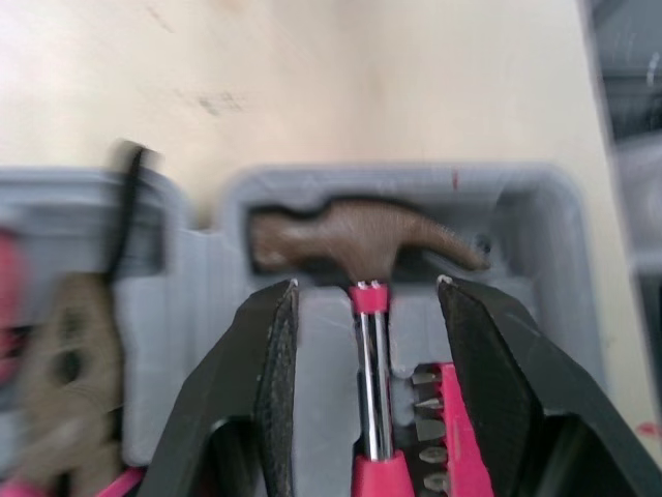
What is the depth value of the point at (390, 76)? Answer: 15.2 centimetres
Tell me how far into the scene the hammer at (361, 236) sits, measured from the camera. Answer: 12.7 centimetres
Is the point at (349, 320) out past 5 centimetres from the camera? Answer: yes
